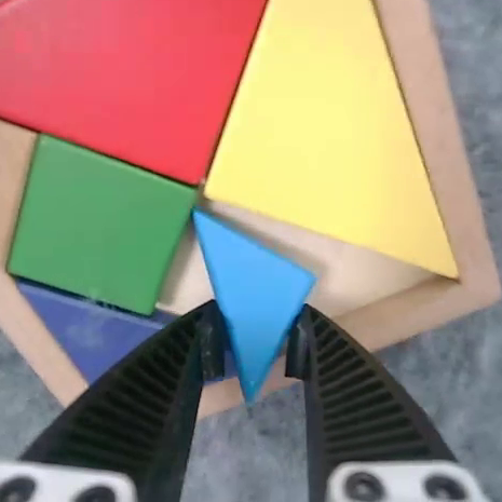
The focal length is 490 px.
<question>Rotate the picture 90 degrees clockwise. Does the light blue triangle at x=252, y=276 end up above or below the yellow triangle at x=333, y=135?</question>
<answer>above</answer>
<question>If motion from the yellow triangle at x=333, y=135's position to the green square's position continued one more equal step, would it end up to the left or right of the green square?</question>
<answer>left</answer>
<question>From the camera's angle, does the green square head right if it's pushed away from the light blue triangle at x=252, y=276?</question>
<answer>no</answer>
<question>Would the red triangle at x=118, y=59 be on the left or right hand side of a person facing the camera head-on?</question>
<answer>right</answer>
